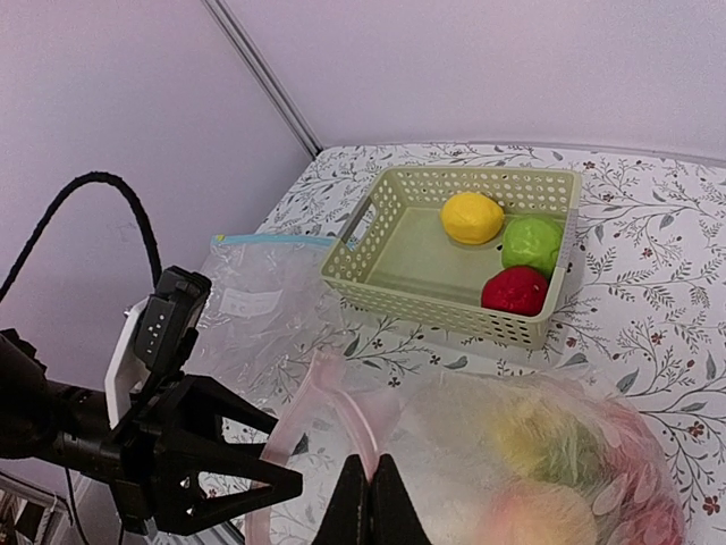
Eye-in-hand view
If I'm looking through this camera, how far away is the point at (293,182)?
Estimated at 933 mm.

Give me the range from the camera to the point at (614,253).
400 mm, roughly.

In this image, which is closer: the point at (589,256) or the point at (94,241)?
It looks like the point at (589,256) is nearer.

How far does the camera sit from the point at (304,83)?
About 764 mm from the camera.

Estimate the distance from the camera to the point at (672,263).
The point at (672,263) sits about 353 mm away.

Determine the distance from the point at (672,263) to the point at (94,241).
My estimate is 884 mm.

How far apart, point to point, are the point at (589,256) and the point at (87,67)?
About 846 mm apart.

